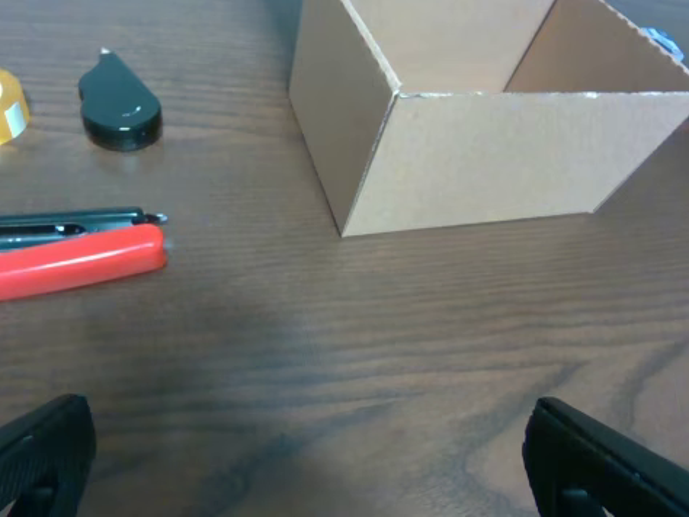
1. If the gripper pulled the stapler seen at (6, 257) sideways toward itself, which way would the stapler slide, left or right, from the camera's view?
Right
2. From the viewpoint of someone looking back toward the camera, is the stapler on their left or right?
Right
3. If the box seen at (487, 103) is the target, which direction of camera turn would worsen the aim, left or right?
Left
